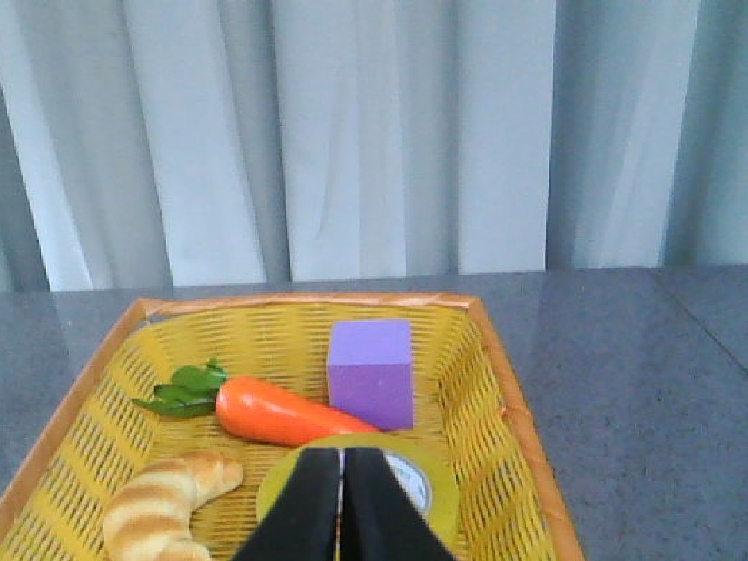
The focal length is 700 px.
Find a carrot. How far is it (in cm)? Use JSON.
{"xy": [261, 411], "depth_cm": 49.0}
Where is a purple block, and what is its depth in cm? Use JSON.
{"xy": [368, 365], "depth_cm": 48.3}
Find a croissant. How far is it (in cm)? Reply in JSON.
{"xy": [149, 543], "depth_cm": 38.3}
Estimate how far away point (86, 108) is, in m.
0.69
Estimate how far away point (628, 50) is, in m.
0.64
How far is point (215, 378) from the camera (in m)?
0.52
